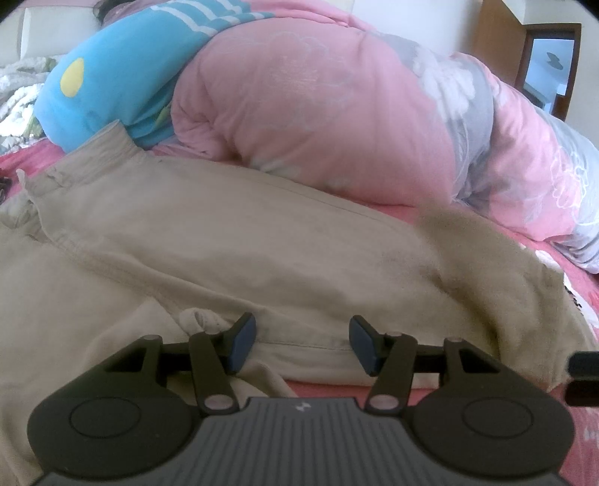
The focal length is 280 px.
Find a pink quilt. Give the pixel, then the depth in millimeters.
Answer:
(337, 112), 268 millimeters

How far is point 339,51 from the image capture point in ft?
0.85

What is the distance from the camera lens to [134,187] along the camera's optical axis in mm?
234

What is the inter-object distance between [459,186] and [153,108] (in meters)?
0.45

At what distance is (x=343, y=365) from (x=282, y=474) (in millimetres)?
102

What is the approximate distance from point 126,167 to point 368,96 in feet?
0.95

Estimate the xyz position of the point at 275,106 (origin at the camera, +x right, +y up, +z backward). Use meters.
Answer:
(-0.027, 0.157, -0.263)

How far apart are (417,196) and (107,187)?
366mm

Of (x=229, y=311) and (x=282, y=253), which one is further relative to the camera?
(x=282, y=253)

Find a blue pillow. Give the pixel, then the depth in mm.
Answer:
[112,86], 232 mm

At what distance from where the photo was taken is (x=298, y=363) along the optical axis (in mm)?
139

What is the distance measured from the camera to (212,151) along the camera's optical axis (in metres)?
0.34

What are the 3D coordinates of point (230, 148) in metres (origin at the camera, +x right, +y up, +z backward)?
(-0.092, 0.139, -0.334)

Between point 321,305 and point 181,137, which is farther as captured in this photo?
point 181,137

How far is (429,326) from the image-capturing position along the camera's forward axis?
0.560 feet

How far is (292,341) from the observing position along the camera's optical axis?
14.5 centimetres

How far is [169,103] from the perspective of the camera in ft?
0.93

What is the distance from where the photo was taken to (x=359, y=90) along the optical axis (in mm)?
266

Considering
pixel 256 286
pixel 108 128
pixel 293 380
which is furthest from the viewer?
pixel 108 128
